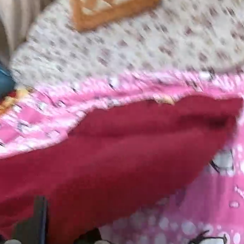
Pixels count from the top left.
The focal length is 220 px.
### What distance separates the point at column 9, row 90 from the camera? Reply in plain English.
By my estimate, the point at column 9, row 90 is 128.8 centimeters from the camera.

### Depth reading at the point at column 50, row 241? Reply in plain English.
The point at column 50, row 241 sits 8.1 centimeters from the camera.

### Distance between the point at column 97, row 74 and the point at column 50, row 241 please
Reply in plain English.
The straight-line distance between the point at column 97, row 74 and the point at column 50, row 241 is 79.0 centimeters.

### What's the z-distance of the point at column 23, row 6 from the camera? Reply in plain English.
The depth of the point at column 23, row 6 is 104.1 centimeters.

